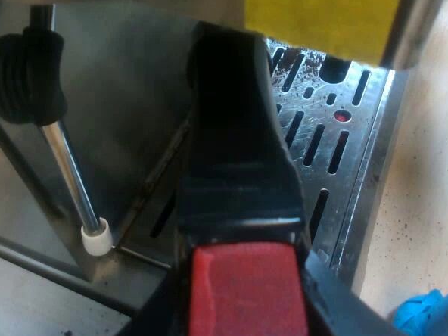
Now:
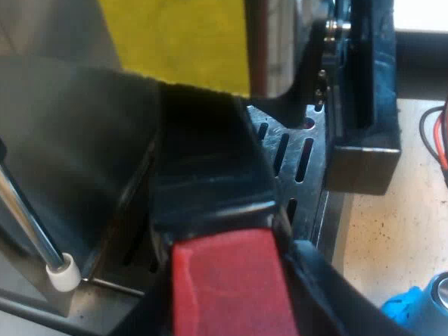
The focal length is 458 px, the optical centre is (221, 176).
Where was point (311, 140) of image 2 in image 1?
[346, 133]
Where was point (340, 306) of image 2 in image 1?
on the gripper
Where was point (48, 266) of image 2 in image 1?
[83, 229]
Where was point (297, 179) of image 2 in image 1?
[329, 171]
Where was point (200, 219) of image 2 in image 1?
moved
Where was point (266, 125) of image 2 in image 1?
[301, 113]
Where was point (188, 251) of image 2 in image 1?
moved
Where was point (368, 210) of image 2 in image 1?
[393, 209]
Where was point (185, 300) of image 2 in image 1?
moved
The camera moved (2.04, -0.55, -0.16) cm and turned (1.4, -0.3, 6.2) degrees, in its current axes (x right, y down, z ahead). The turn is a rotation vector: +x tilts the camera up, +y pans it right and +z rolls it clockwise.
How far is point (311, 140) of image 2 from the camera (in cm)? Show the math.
In image 1: (346, 133)
Lens distortion: small
Without the rotation = (346, 133) rotated by (-1.4, 0.3, -6.2) degrees = (344, 131)
Shift in x = 344 − 311 = 33 px
Pixels from centre = 344 − 221 = 123 px
Depth = (focal length × move right − pixels from centre × move ahead) ÷ shift = (458 × 2.04 − 123 × (-0.16)) ÷ 33 = (934.32 − (-19.68)) ÷ 33 = 954 ÷ 33 = 28.9 cm
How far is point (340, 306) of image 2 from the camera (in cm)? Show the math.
In image 1: it moves with the camera, so can't triangulate
Depth by eye ≈ 8.5 cm
